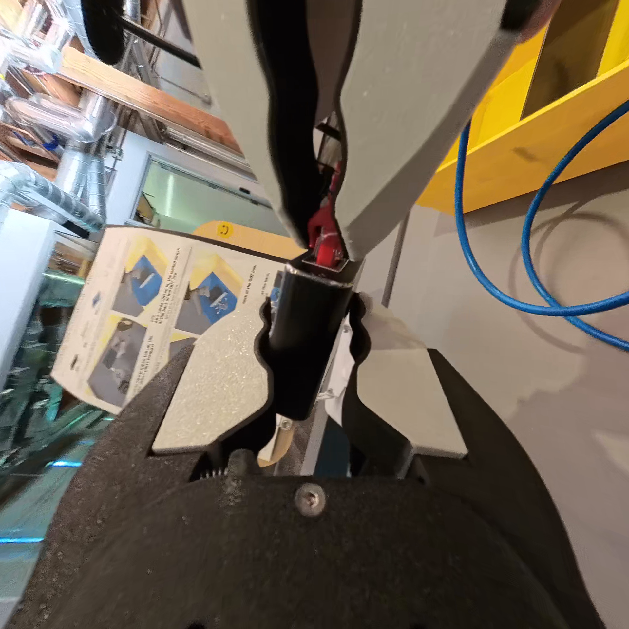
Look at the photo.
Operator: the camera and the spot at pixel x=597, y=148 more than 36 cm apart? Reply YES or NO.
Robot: NO.
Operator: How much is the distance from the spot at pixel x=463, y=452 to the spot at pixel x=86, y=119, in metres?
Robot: 3.612 m.
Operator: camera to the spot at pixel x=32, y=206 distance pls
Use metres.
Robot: 2.514 m.
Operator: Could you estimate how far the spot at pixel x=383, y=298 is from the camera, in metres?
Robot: 0.486 m.
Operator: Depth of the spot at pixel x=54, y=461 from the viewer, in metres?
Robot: 4.176 m.
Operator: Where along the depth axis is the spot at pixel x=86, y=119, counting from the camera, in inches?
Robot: 94.0 in.
